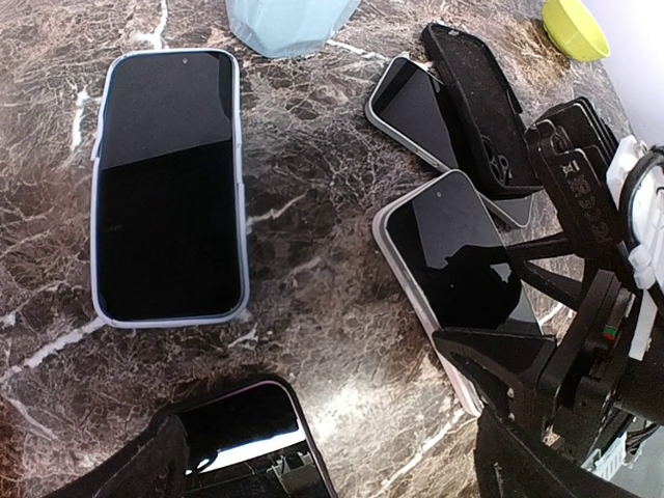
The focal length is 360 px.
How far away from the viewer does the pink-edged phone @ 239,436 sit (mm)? 150
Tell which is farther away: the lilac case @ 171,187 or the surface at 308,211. surface at 308,211
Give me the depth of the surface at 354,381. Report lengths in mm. 184
